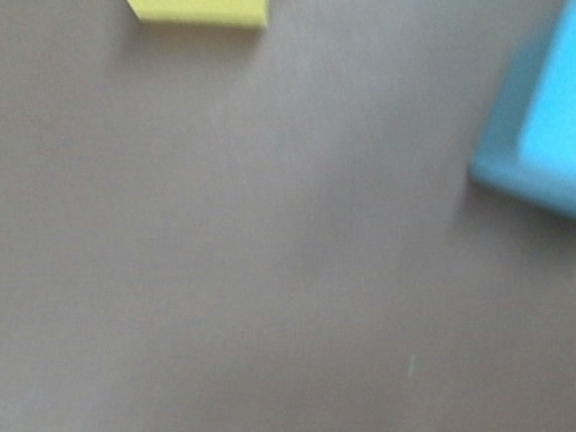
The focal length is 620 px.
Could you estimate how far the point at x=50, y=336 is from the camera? about 11.1 inches
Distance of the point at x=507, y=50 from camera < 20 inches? yes
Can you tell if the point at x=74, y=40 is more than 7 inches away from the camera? yes
